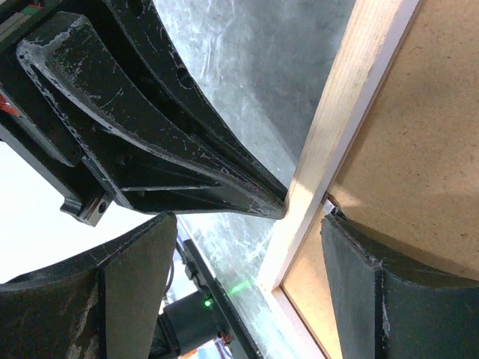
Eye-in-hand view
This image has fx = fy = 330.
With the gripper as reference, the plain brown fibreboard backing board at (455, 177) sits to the right.
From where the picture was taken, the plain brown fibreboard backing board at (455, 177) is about 9.4 centimeters away.
